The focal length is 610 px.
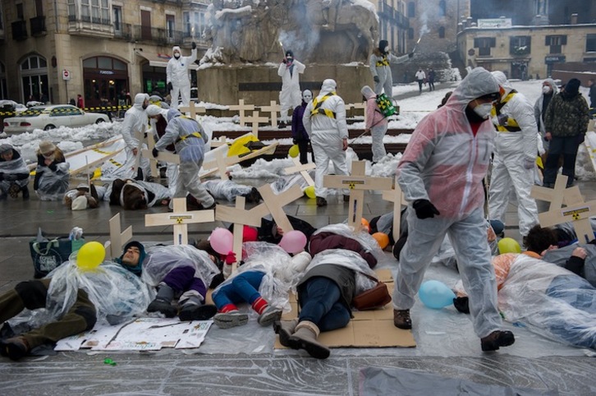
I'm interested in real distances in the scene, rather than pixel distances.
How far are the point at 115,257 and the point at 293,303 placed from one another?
5.40 ft

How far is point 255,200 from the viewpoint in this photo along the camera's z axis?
29.9ft

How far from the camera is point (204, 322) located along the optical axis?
4398 millimetres

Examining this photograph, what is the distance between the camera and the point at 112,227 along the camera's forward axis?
5.18m

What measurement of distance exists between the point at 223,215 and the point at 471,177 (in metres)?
2.19

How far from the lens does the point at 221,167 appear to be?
32.8ft

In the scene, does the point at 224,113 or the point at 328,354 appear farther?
the point at 224,113

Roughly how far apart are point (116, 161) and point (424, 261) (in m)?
10.1

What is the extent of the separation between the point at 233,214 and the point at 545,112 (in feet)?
20.5

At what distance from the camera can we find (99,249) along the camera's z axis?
4582 millimetres

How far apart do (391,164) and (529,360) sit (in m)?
7.40

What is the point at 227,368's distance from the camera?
147 inches

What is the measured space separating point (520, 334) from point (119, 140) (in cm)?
1301

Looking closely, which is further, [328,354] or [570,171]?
[570,171]

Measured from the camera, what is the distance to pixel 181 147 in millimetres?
8281

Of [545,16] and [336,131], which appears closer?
[336,131]

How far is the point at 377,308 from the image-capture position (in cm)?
462

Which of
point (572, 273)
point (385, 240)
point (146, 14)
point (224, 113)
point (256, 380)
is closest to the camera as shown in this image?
point (256, 380)

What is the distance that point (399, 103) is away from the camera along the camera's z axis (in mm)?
29641

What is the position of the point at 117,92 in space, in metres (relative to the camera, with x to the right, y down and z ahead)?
(-12.03, -7.04, 40.62)

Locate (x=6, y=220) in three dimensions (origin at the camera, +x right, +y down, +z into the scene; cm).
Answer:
(-410, 32, 859)

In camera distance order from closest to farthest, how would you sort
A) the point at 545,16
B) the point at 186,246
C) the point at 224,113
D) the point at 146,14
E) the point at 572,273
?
the point at 572,273, the point at 186,246, the point at 224,113, the point at 146,14, the point at 545,16

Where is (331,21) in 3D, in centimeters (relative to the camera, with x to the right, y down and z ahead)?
(95, -503, 1739)
